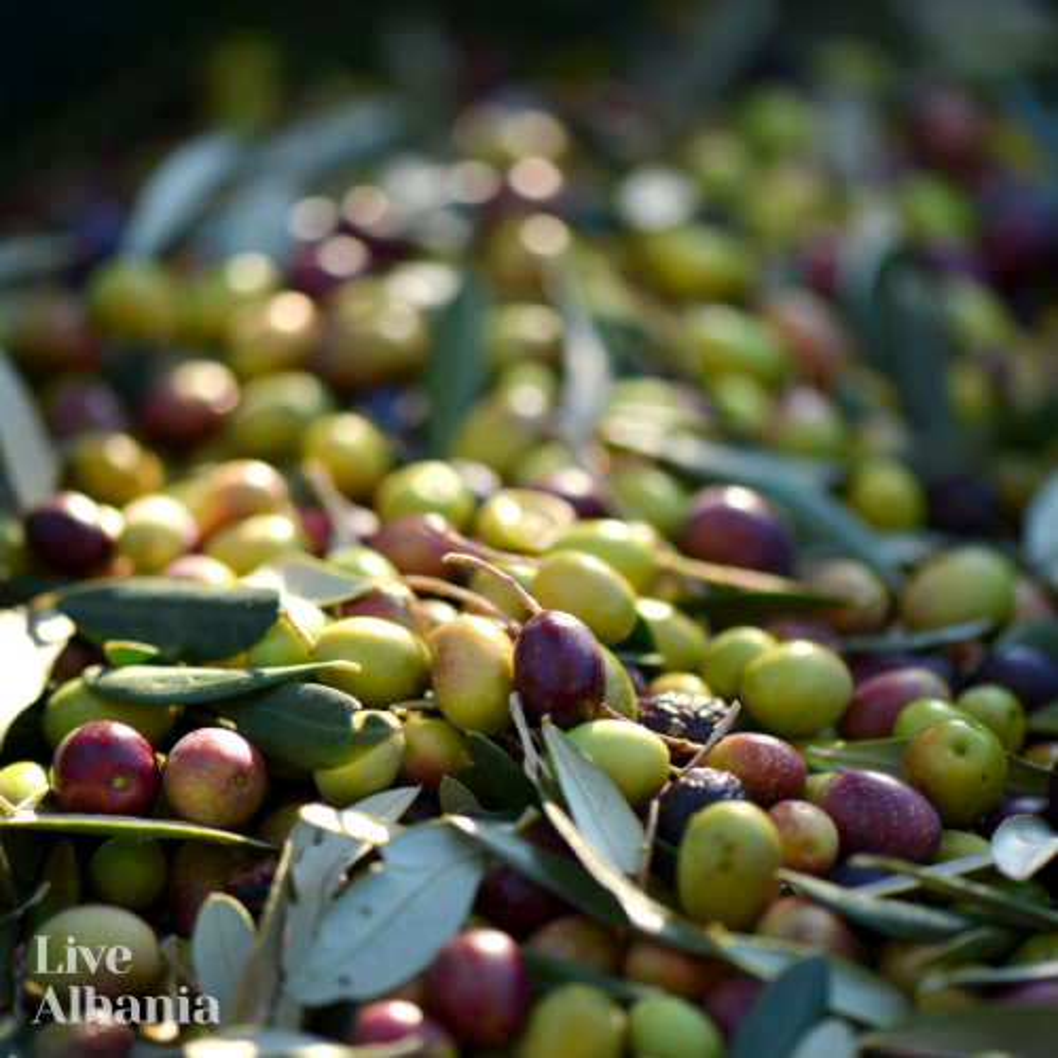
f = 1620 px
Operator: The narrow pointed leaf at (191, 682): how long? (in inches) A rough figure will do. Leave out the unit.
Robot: 2
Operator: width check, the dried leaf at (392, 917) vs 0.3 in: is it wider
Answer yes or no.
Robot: yes
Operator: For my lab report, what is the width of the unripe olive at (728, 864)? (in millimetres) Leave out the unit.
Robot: 15
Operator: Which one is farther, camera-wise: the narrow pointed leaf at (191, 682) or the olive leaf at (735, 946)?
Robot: narrow pointed leaf
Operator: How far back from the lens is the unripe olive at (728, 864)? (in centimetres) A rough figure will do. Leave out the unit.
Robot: 26
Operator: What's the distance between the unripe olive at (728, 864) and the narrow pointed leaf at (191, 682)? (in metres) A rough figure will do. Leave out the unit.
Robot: 0.10
